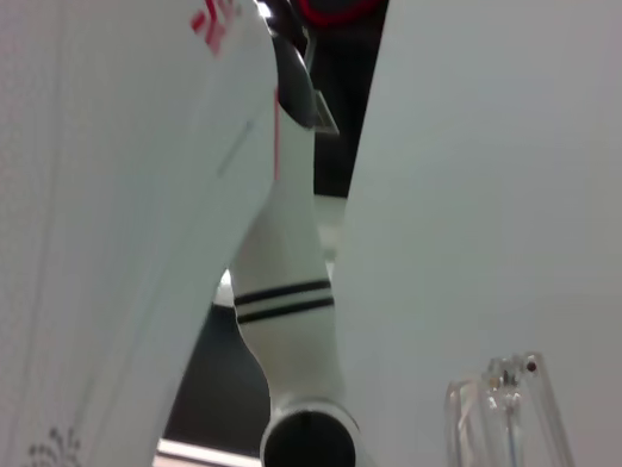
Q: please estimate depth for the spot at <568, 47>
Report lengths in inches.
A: 32.7 in
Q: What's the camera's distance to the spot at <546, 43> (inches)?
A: 33.1 in
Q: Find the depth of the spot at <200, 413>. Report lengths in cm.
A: 433.8 cm
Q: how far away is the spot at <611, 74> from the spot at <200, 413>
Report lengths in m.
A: 3.879 m
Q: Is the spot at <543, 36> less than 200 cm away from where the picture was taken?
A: yes
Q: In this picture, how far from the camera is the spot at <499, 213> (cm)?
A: 79.4 cm
